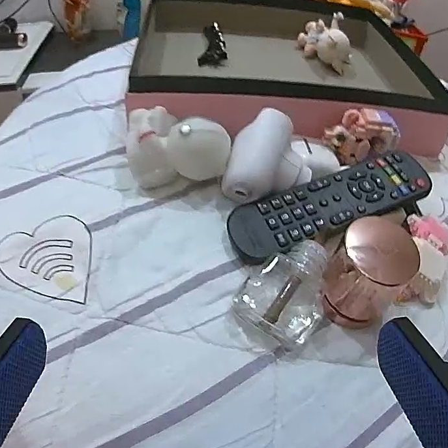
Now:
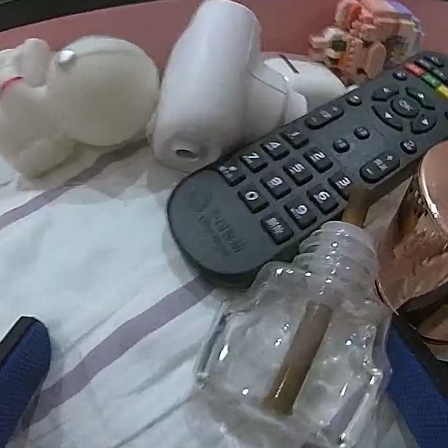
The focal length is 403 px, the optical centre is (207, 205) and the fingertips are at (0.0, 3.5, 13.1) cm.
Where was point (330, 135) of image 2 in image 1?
[319, 196]
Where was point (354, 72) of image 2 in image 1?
[348, 155]
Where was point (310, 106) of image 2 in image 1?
[313, 177]
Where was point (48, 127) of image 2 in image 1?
[165, 164]
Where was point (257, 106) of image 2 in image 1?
[282, 174]
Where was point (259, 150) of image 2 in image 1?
[279, 199]
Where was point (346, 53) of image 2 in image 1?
[345, 144]
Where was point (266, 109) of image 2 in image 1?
[287, 176]
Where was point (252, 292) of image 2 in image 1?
[263, 268]
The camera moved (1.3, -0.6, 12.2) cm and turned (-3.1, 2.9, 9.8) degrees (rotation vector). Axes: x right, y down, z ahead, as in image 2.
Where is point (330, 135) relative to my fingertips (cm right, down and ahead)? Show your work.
In image 1: (319, 196)
Lens distortion: small
Corrected for the turn = (319, 196) rotated by (3.1, -2.9, -9.8) degrees = (293, 157)
Disparity in x = 293 − 330 = -37 px
Pixels from centre = 293 − 207 = 86 px
Depth = (focal length × move right − pixels from centre × move ahead) / disparity = (403 × 1.3 − 86 × 12.2) / (-37) = (523.9 − 1049.2) / (-37) = -525.3 / (-37) = 14.2 cm
Right of the camera ≈ 4.5 cm
Down from the camera ≈ -2.5 cm
From the fingertips = (right, down, depth) − fingertips = (4.5, -2.5, 14.2) − (0.0, 3.5, 13.1) = (4.5, -6.0, 1.1) cm
Between the fingers? no
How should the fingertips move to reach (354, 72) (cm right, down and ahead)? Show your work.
In image 1: (348, 155)
Lens distortion: too large to triangulate
Depth ≈ 18.5 cm
Right of the camera ≈ 7.4 cm
Down from the camera ≈ -6.6 cm
From the fingertips = (right, down, depth) − fingertips = (7.4, -6.6, 18.5) − (0.0, 3.5, 13.1) = (7.4, -10.1, 5.4) cm
Between the fingers? no
